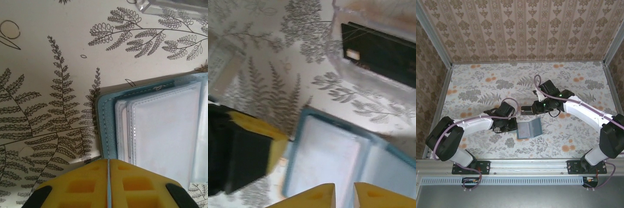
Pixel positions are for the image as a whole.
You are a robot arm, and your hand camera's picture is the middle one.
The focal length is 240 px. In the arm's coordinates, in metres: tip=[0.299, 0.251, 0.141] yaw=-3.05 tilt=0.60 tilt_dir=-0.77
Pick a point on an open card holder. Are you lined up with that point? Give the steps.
Open card holder: pixel (346, 164)
Going straight down, the gripper lands at: (401, 143)
Gap right in the image ≈ -0.050 m
Gap up in the image ≈ -0.022 m
Image right, in the arm's axes = (cos(yaw), sin(yaw)) = (cos(-3.05), sin(-3.05)) = (-0.996, -0.091)
Image up, in the arm's axes = (-sin(yaw), cos(yaw)) = (0.091, -0.996)
Move = gap right * image right + gap up * image up = -0.050 * (-0.996, -0.091) + (-0.022) * (0.091, -0.996) = (0.048, 0.026) m
Goal = tip + move = (0.299, 0.251) + (0.048, 0.026) = (0.347, 0.277) m
Distance to move = sqrt(0.048^2 + 0.026^2) = 0.055 m
Lined up (within 0.02 m)? 0.055 >= 0.02, so no
